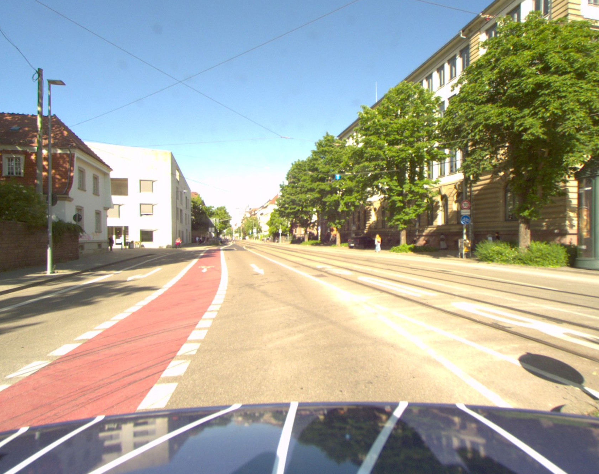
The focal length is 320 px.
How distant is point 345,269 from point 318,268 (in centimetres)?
139

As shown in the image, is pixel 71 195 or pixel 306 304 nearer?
pixel 306 304

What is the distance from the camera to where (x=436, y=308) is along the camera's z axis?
733 cm

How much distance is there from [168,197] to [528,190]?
41621 millimetres

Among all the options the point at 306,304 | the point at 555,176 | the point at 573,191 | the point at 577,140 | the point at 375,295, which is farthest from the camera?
the point at 573,191

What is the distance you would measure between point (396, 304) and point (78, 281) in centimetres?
1275

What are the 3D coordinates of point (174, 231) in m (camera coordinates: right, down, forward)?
(-18.25, -0.79, 46.73)

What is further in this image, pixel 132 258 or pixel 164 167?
pixel 164 167

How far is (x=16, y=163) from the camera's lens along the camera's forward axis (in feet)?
71.8

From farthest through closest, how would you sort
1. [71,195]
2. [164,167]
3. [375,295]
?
[164,167], [71,195], [375,295]

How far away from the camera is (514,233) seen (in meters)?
23.8

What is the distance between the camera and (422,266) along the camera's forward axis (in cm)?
1685

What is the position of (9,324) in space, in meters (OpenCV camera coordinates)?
(-6.25, 1.88, 6.84)

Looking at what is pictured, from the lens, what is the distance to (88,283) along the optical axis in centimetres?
1270

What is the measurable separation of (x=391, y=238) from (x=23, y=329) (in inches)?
1538

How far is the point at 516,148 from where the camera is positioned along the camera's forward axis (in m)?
16.2

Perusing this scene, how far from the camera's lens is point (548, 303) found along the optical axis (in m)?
7.72

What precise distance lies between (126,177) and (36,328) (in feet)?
142

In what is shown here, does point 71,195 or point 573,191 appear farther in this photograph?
point 71,195

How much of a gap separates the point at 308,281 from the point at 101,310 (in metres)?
6.52

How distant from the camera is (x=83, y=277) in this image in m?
14.6

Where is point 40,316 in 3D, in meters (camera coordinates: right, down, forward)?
(-6.12, 1.86, 7.50)

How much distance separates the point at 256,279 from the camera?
12688 mm
